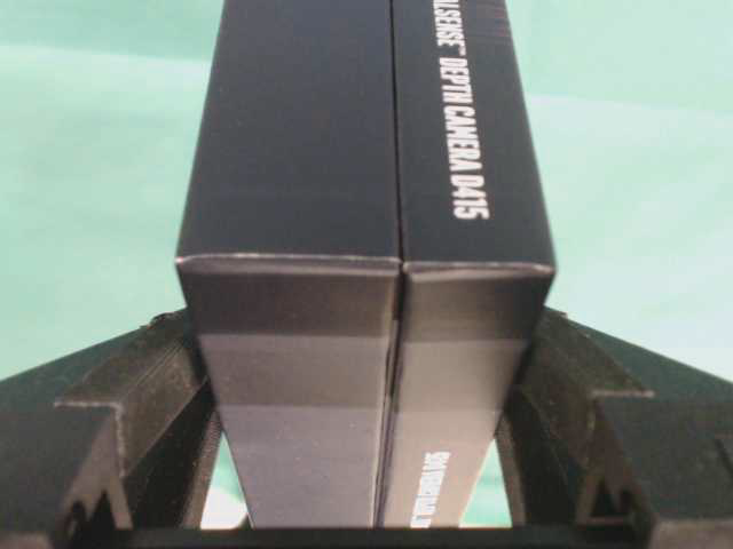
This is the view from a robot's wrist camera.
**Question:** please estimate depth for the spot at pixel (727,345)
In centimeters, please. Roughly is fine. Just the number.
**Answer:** 37

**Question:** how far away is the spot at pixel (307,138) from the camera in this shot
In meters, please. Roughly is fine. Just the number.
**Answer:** 0.10

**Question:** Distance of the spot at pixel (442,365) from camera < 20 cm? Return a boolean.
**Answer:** true

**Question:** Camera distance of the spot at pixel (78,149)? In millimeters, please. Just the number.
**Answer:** 337

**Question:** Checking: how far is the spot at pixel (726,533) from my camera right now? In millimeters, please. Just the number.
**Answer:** 78

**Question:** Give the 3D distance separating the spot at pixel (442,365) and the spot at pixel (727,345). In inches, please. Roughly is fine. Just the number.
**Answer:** 12

